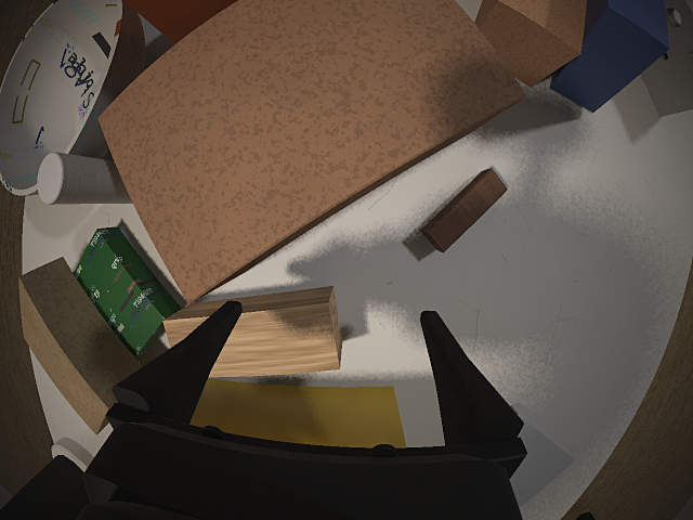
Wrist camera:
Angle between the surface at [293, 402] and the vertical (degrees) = 0
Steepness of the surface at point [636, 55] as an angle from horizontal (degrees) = 90
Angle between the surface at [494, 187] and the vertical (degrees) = 90
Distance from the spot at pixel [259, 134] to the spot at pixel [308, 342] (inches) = 4
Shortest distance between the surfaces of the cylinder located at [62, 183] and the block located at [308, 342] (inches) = 3
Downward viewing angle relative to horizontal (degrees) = 81
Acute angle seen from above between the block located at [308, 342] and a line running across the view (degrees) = 8
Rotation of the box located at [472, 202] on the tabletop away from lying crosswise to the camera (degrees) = 43
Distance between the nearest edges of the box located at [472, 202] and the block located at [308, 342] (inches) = 2
